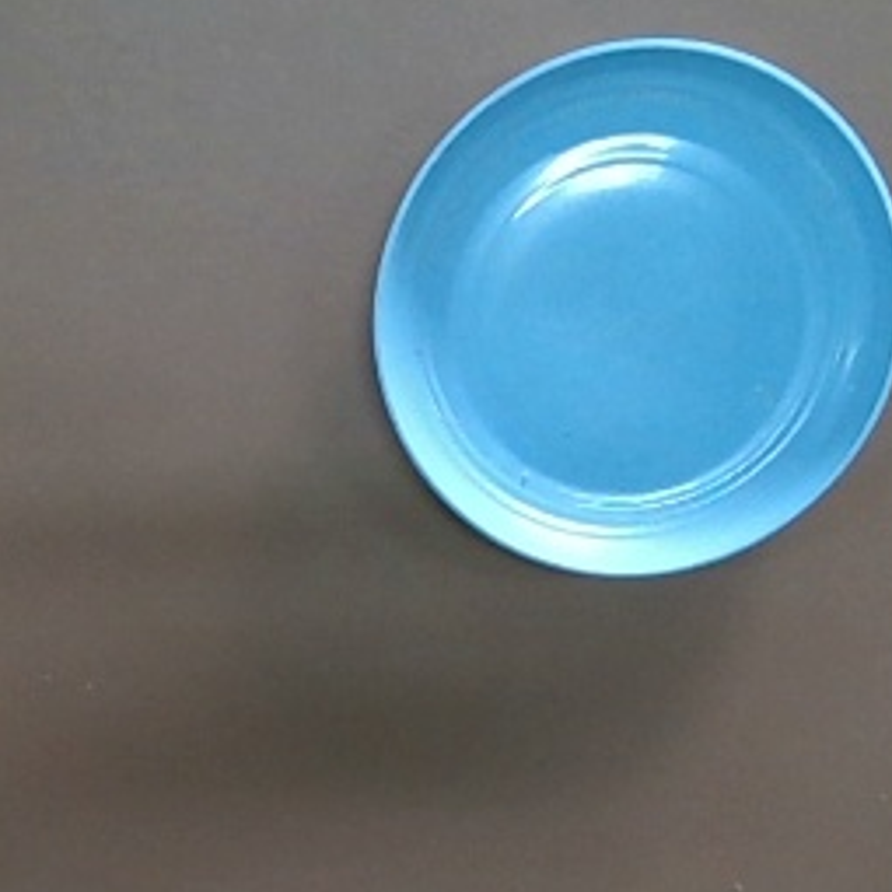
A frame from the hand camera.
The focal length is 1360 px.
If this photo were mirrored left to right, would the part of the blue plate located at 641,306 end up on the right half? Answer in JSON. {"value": "no"}
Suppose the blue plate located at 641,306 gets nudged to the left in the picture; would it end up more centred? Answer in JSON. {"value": "yes"}
